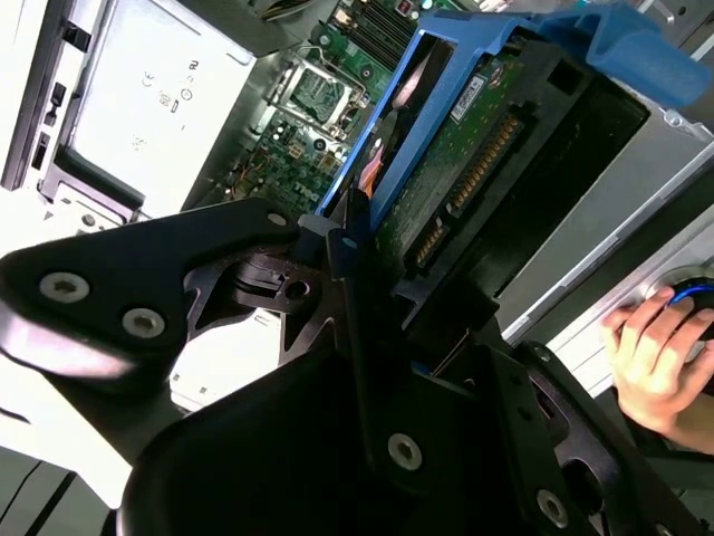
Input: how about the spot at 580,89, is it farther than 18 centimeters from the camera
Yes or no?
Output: no
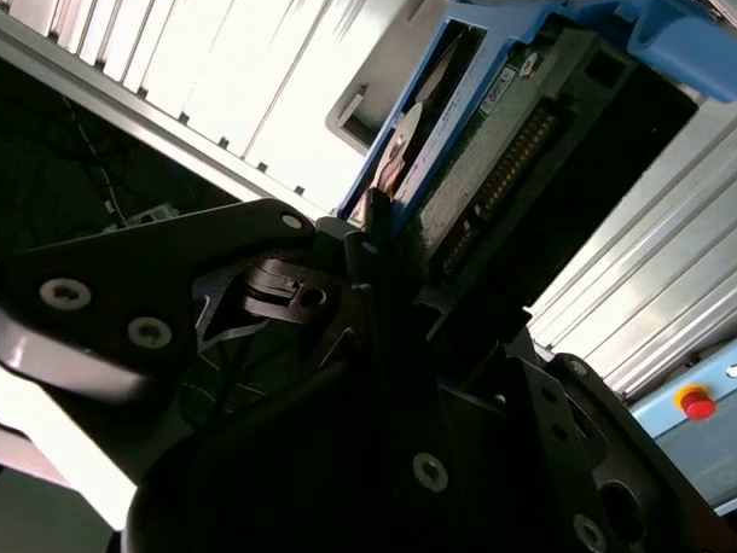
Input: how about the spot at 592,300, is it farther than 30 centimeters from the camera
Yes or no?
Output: yes
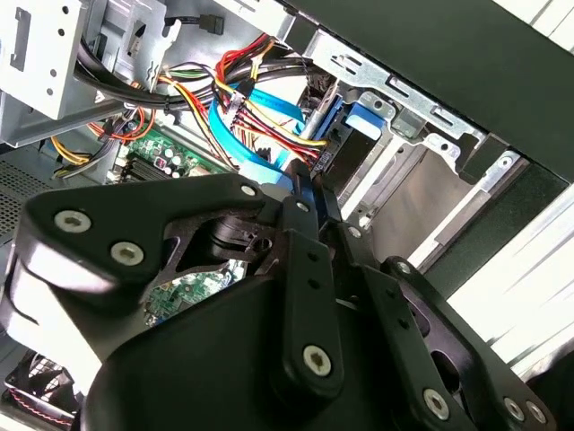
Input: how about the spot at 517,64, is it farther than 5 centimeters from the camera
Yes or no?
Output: yes
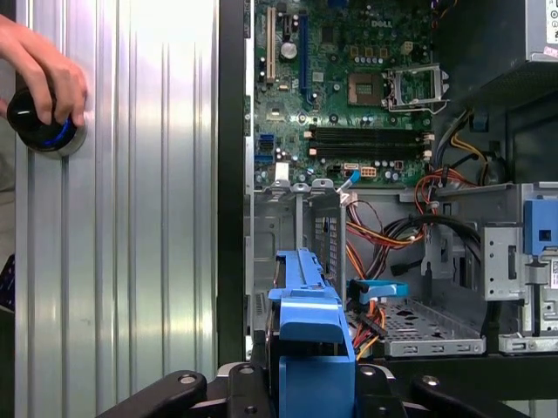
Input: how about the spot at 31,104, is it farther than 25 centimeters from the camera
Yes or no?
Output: yes
